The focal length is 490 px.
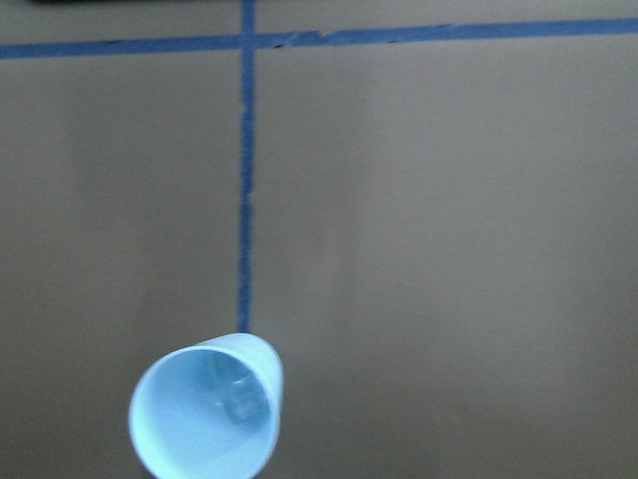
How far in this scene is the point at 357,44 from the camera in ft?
1.058

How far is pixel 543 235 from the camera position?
0.318m

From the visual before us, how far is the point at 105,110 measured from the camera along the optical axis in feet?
1.102

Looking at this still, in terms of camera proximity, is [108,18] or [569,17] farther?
[108,18]

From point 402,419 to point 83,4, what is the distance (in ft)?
1.172

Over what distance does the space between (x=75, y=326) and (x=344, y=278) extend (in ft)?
0.625

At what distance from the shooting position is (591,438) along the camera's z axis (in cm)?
31.9

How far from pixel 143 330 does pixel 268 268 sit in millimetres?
98

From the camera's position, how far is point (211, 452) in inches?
11.26

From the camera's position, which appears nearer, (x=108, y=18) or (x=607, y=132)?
(x=607, y=132)

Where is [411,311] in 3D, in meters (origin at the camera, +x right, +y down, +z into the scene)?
(0.061, 0.048, 0.325)

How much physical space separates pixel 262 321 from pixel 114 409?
0.122 metres

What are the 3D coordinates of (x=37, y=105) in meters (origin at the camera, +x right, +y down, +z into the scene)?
(-0.196, -0.094, 0.339)

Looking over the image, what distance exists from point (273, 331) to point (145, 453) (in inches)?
4.26

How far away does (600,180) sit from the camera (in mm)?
315

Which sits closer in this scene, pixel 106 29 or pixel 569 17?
pixel 569 17

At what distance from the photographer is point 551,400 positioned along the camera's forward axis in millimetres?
321

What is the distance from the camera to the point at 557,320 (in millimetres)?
319

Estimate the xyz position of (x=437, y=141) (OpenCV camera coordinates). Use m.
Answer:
(0.078, -0.065, 0.321)

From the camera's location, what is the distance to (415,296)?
0.324m

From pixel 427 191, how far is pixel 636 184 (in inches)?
5.19
